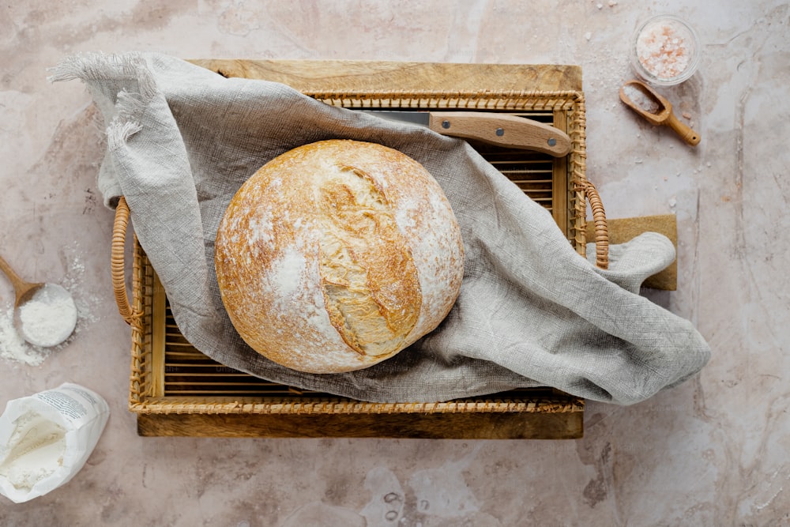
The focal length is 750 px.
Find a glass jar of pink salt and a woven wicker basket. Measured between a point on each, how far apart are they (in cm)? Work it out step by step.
Glass jar of pink salt: pixel (665, 50), depth: about 75.2 cm
Woven wicker basket: pixel (293, 411), depth: about 69.0 cm
Gap in the image plane: about 50.1 cm
Depth gap = 75.2 - 69.0 = 6.2 cm
Straight-line distance = sqrt(gap in the image plane^2 + depth gap^2) = sqrt(50.1^2 + 6.2^2) = 50.5 cm
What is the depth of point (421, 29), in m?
0.771
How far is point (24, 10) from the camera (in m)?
0.762
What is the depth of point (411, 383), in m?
0.701
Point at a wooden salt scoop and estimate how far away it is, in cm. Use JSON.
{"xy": [655, 109], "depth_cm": 76.5}
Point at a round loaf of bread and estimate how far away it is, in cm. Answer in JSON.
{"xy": [338, 256], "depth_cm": 61.6}
